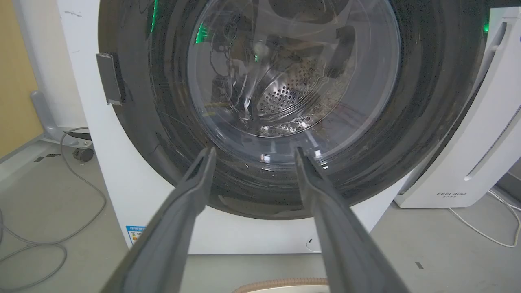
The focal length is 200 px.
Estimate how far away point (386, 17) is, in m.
0.266
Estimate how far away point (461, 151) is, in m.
0.603
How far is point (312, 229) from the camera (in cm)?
48.1
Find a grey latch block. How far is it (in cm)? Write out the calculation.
Location: (108, 79)
Edges: (106, 52), (117, 104)
Apparent size = sqrt((117 - 106)**2 + (104 - 52)**2) = 53 px
Real size ~ 6.0 cm
Depth = focal length * real size / apparent size = 200 * 6.0 / 53 = 22.6 cm
